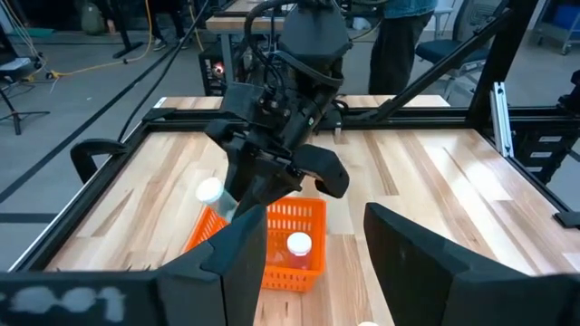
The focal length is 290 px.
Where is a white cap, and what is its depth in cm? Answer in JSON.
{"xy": [299, 243], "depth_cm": 31.9}
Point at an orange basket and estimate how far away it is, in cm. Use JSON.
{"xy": [296, 214], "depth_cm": 39.6}
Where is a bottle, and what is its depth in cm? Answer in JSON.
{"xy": [212, 194], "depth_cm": 27.6}
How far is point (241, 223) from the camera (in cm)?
8.8
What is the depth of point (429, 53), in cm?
241.6
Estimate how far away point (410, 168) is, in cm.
53.0
